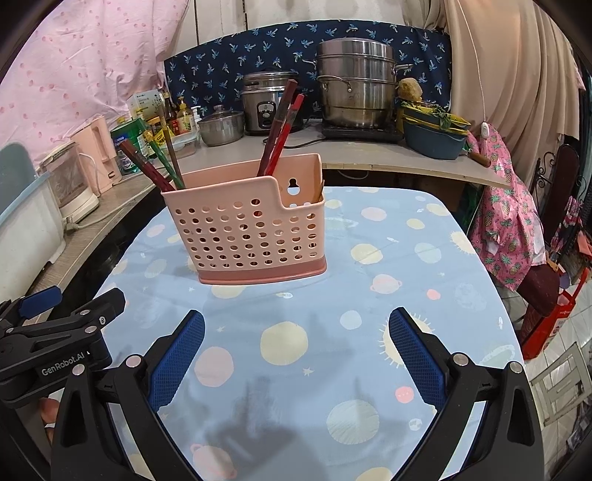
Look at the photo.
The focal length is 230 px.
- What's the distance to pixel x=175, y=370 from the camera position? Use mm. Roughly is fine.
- 74 millimetres
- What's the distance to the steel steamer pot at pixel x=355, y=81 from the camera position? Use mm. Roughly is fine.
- 551 millimetres
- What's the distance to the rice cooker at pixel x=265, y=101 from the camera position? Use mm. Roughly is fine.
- 705 millimetres
